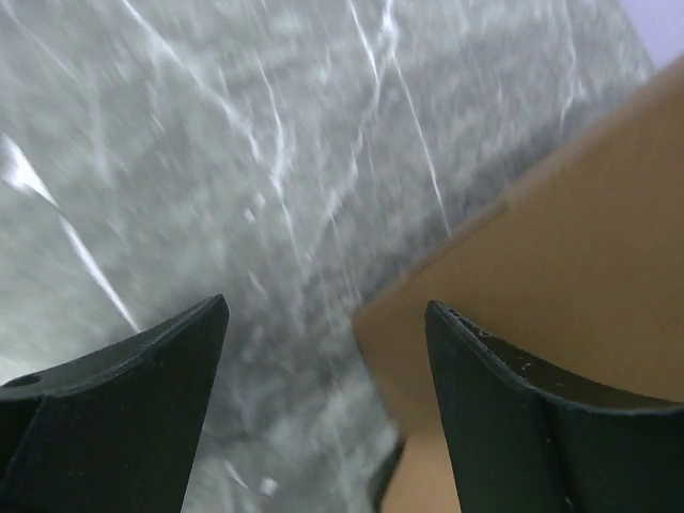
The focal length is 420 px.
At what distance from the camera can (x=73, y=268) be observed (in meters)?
0.163

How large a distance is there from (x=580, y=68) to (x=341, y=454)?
407 millimetres

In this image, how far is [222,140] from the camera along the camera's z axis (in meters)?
0.204

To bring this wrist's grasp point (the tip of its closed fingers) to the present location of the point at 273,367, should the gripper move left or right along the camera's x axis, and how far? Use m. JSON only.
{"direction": "left", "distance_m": 0.025}

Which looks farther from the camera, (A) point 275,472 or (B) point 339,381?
(B) point 339,381

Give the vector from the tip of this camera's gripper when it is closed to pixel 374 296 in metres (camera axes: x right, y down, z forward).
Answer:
(0.024, 0.002, 0.076)

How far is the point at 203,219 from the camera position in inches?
7.53

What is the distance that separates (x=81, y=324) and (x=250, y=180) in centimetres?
9.7

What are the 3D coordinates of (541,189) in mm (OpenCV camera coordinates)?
(53, -18, 109)

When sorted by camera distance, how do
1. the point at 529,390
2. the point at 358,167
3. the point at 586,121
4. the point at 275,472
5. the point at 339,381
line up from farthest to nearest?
1. the point at 586,121
2. the point at 358,167
3. the point at 339,381
4. the point at 275,472
5. the point at 529,390

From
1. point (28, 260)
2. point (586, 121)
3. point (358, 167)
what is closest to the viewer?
point (28, 260)

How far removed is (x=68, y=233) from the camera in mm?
164

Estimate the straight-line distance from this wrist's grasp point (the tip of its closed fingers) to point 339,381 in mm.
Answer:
69

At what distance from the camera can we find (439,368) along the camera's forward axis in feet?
0.421

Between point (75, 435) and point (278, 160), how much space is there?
169 mm

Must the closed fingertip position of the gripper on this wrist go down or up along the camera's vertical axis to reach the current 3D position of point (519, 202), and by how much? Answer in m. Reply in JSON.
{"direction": "up", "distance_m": 0.034}

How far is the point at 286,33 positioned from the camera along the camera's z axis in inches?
9.38

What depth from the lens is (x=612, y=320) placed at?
109 mm

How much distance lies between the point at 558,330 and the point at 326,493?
129 millimetres

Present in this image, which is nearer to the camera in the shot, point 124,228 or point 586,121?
point 124,228

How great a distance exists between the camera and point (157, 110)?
0.632ft

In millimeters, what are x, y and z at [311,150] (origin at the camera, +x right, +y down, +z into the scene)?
(-16, -59, 228)

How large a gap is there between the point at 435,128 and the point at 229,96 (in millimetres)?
137

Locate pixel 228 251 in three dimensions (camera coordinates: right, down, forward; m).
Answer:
(-0.052, -0.003, 0.193)

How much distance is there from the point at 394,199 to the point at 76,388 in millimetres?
201

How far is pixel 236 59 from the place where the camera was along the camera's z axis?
21.9 centimetres

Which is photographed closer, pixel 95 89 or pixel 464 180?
pixel 95 89
